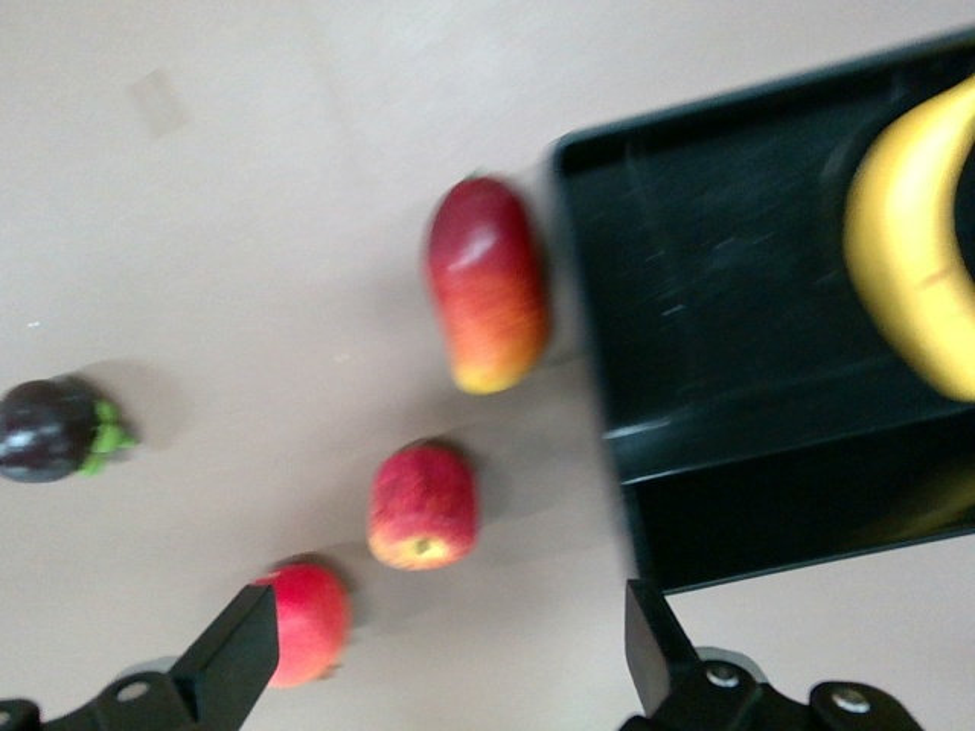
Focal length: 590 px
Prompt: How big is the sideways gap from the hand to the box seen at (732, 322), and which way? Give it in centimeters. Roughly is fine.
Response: 16 centimeters right

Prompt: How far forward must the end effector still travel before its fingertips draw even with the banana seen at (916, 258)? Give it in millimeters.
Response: roughly 163 millimeters

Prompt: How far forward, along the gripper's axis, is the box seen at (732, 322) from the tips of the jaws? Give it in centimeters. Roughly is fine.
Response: roughly 21 centimeters

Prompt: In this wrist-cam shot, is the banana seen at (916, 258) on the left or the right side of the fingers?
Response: right

